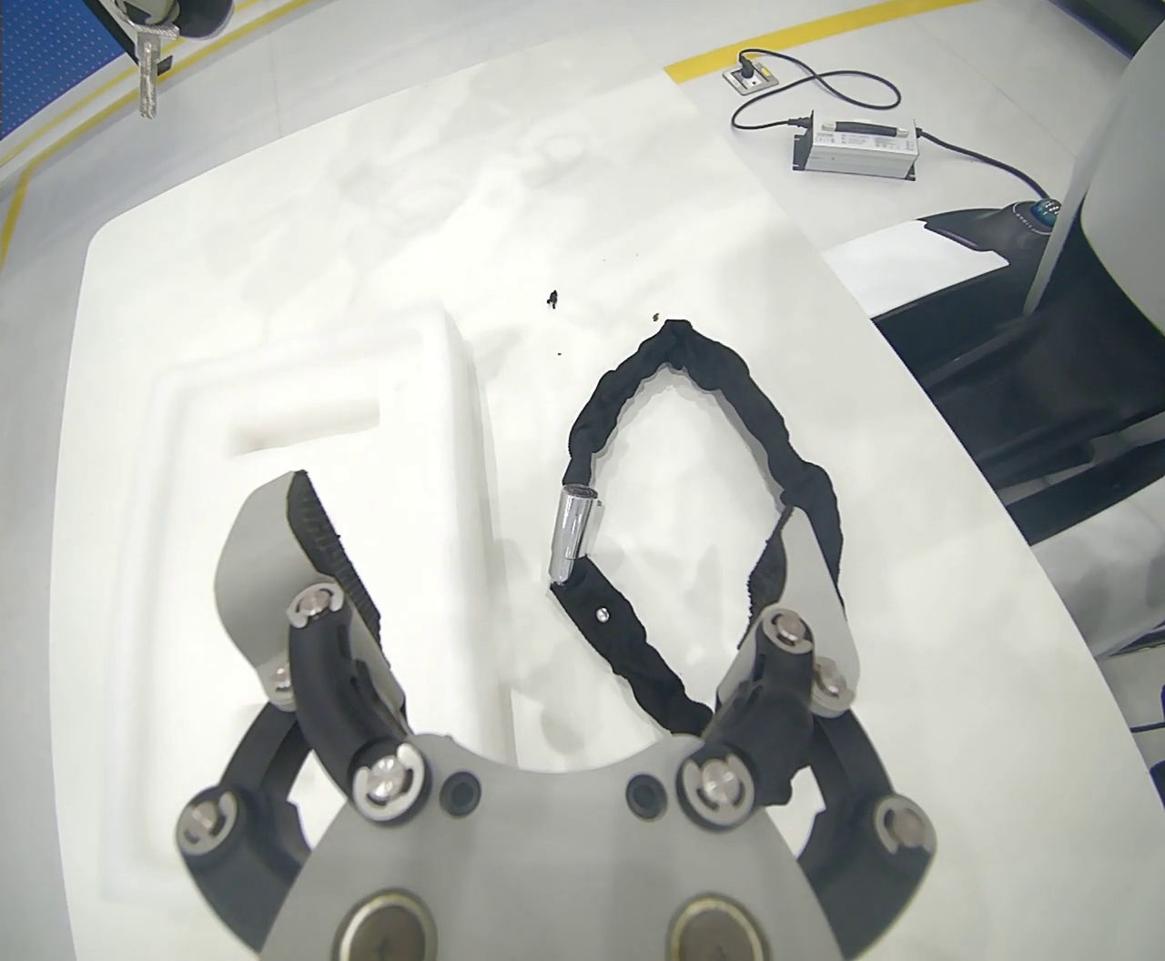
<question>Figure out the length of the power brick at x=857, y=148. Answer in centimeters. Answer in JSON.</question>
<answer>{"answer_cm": 27.4}</answer>
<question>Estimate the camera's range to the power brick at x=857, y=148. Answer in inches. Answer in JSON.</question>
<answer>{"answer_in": 36.7}</answer>
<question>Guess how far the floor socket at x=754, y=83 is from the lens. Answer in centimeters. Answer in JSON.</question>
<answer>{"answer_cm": 111.7}</answer>
